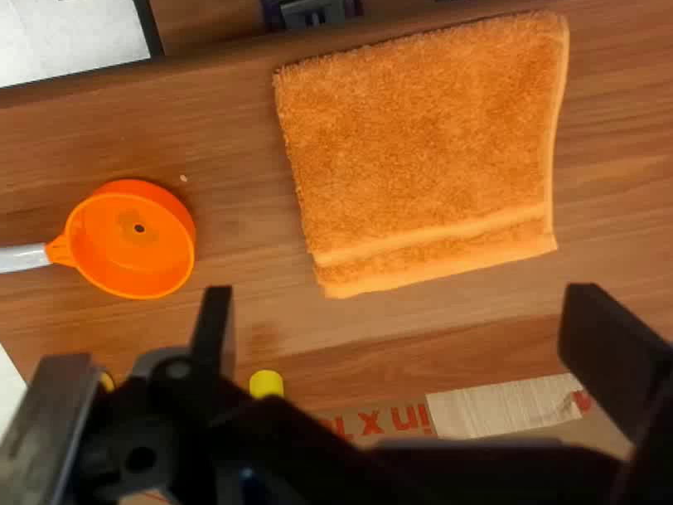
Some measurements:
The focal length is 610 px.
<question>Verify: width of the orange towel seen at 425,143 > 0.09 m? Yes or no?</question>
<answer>Yes</answer>
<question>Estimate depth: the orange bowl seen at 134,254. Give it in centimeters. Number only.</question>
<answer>46.1</answer>
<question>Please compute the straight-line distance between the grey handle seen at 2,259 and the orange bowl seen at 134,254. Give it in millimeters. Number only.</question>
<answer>96</answer>
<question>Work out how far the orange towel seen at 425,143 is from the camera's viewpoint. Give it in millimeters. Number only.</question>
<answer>408</answer>
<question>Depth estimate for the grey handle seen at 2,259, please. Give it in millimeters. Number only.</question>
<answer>451</answer>
